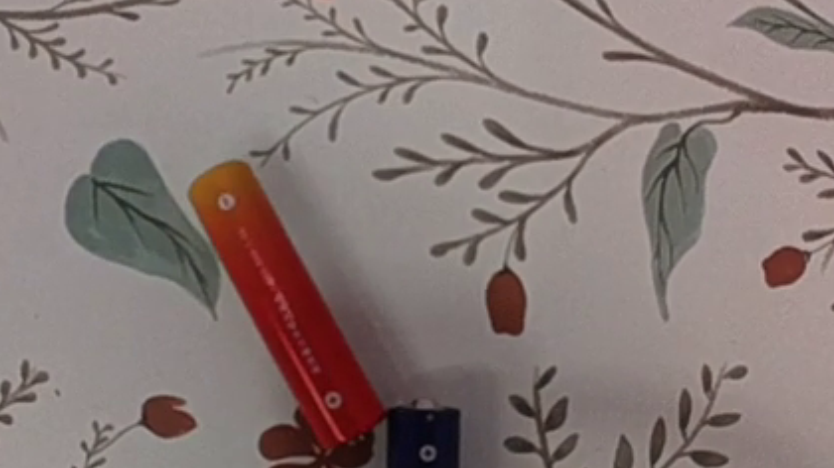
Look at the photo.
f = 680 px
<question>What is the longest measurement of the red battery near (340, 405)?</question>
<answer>4.2cm</answer>
